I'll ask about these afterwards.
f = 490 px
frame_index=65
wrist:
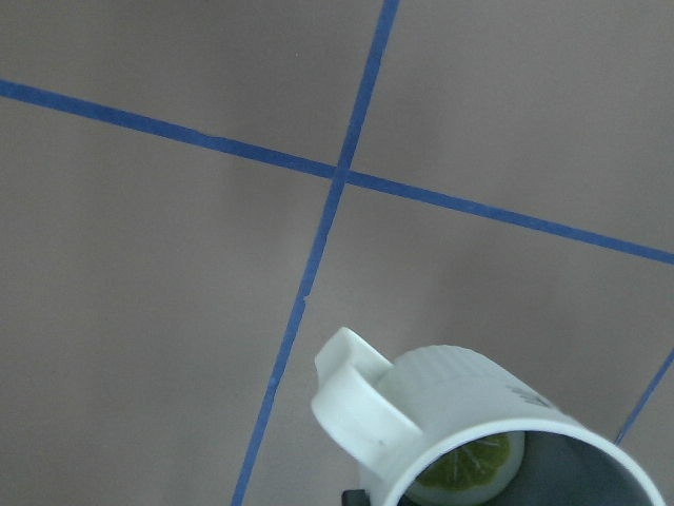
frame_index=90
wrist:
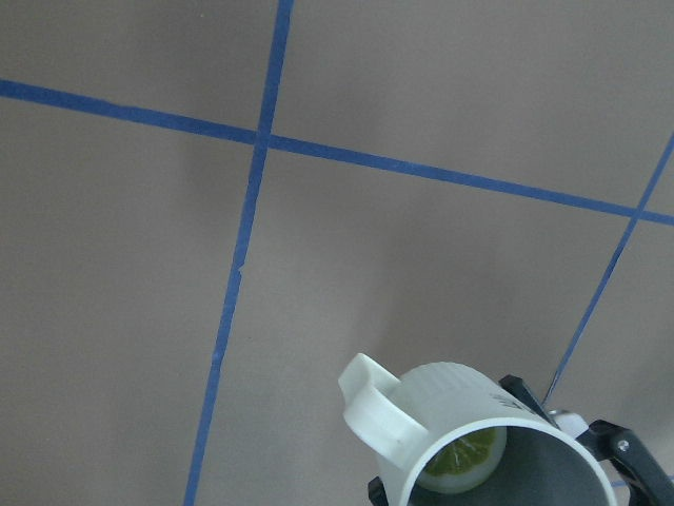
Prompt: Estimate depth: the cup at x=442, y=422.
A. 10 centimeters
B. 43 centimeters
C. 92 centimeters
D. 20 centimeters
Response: D.

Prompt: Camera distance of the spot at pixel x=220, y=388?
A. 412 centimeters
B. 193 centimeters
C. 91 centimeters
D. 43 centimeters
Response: D.

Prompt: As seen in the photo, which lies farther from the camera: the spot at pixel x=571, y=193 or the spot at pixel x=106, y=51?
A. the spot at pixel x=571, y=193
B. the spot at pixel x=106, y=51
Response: A.

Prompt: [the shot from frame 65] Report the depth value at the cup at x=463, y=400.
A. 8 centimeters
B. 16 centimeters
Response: B.

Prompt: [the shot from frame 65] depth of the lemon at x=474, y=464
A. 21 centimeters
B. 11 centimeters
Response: A.

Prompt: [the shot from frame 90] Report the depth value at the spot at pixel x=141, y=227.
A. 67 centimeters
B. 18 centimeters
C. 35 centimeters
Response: C.

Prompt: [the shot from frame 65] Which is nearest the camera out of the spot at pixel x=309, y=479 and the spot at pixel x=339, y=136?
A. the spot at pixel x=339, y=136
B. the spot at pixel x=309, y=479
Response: A.

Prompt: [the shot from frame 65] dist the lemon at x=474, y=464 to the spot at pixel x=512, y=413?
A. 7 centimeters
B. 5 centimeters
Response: A.

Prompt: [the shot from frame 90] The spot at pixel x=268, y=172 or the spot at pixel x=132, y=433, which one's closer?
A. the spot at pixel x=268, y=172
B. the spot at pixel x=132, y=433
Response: A.

